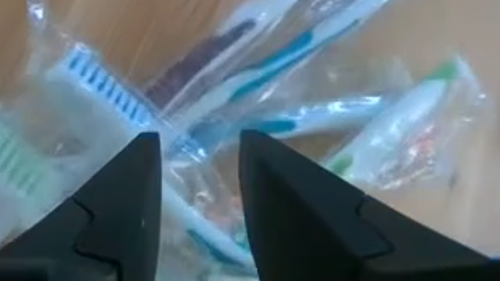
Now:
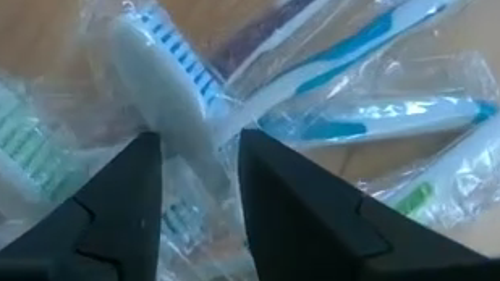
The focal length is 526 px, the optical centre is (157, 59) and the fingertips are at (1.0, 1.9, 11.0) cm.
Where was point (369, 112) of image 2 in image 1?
[299, 111]
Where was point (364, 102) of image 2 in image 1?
[295, 104]
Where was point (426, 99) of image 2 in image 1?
[349, 97]
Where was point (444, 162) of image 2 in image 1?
[360, 136]
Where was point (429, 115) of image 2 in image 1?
[355, 110]
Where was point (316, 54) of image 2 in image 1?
[250, 64]
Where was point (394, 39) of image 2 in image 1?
[316, 49]
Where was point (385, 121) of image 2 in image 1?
[315, 118]
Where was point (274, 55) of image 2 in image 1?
[214, 70]
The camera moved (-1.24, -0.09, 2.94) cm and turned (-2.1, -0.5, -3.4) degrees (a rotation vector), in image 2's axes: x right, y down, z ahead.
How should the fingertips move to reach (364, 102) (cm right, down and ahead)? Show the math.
In image 1: (295, 104)
Lens distortion: small
Without the rotation = (295, 104) rotated by (2.1, 0.5, 3.4) degrees = (297, 93)
Shift in x = 297 − 364 = -67 px
Pixels from centre = 297 − 157 = 140 px
Depth = (focal length × move right − pixels from centre × move ahead) ÷ shift = (526 × (-1.24) − 140 × 2.94) ÷ (-67) = (-652.24 − 411.6) ÷ (-67) = -1063.84 ÷ (-67) = 15.9 cm
Right of the camera = (x − centre x) × depth ÷ focal length = (364 − 157) × 15.9 ÷ 526 = 6.3 cm
Down from the camera = (y − centre y) × depth ÷ focal length = (102 − 59) × 15.9 ÷ 526 = 1.3 cm
Offset = (right, down, depth) − fingertips = (6.3, 1.3, 15.9) − (1.0, 1.9, 11.0) = (5.3, -0.6, 4.9) cm
Is that point where the fingertips would close? no
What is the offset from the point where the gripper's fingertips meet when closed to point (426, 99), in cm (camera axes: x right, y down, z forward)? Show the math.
In image 1: (349, 97)
Lens distortion: small
Without the rotation = (349, 97) rotated by (2.1, 0.5, 3.4) degrees = (352, 89)
Shift in x = 352 − 426 = -74 px
Pixels from centre = 352 − 157 = 195 px
Depth = (focal length × move right − pixels from centre × move ahead) ÷ shift = (526 × (-1.24) − 195 × 2.94) ÷ (-74) = (-652.24 − 573.3) ÷ (-74) = -1225.54 ÷ (-74) = 16.6 cm
Right of the camera = (x − centre x) × depth ÷ focal length = (426 − 157) × 16.6 ÷ 526 = 8.5 cm
Down from the camera = (y − centre y) × depth ÷ focal length = (99 − 59) × 16.6 ÷ 526 = 1.3 cm
Offset = (right, down, depth) − fingertips = (8.5, 1.3, 16.6) − (1.0, 1.9, 11.0) = (7.5, -0.6, 5.6) cm
Is that point where the fingertips would close? no
